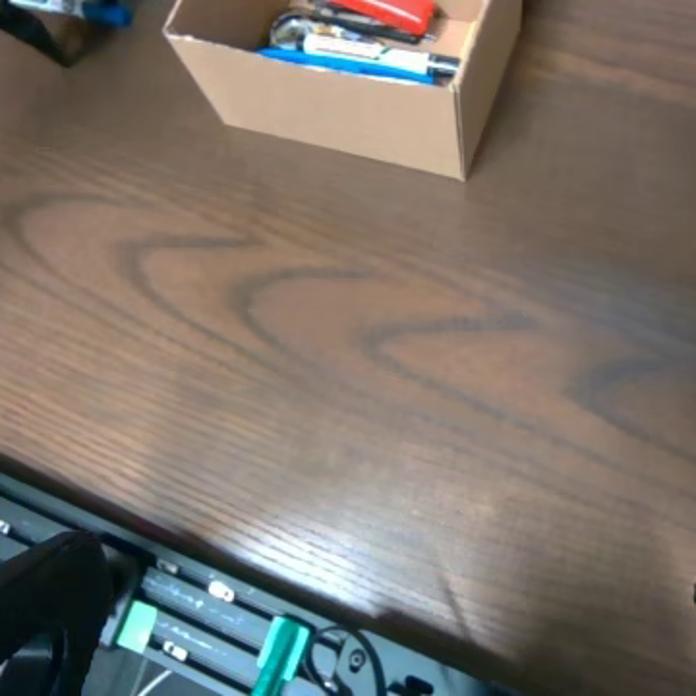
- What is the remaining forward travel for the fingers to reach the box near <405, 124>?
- That'd be 33.9 cm.
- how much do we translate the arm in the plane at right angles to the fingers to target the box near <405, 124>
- The offset is 0.3 cm to the right and 3.4 cm up.
